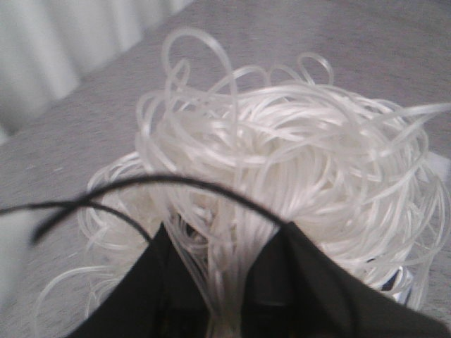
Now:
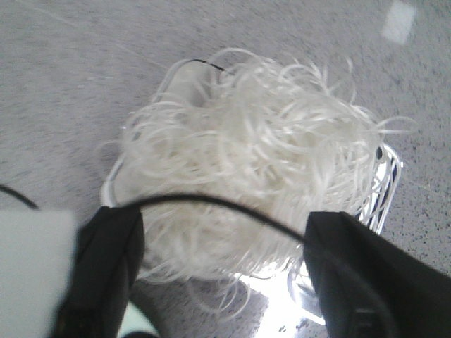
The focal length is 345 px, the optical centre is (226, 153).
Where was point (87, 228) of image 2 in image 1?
on the gripper
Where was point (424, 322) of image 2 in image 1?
on the gripper
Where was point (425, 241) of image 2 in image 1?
out of view
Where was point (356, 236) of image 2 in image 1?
on the gripper
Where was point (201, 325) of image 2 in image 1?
out of view
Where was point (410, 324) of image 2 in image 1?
on the gripper
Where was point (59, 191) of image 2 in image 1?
hidden
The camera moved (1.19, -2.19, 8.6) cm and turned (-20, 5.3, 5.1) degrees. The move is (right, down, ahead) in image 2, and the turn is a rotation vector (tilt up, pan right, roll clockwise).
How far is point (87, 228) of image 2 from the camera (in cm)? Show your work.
Match in image 1: it moves with the camera, so can't triangulate
Depth by eye ≈ 9.6 cm
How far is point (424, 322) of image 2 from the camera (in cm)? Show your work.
Match in image 1: it moves with the camera, so can't triangulate
Depth by eye ≈ 6.5 cm
